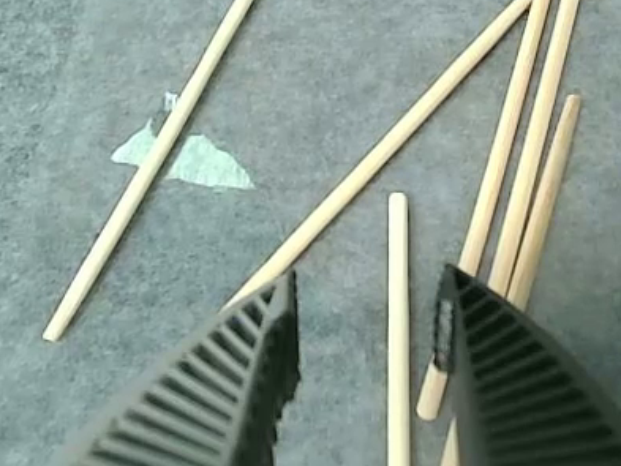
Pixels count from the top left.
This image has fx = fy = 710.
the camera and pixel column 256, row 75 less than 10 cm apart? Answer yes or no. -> no
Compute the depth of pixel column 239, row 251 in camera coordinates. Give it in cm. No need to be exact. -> Estimated at 22 cm.
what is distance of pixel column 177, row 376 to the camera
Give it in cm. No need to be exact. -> Approximately 10 cm.
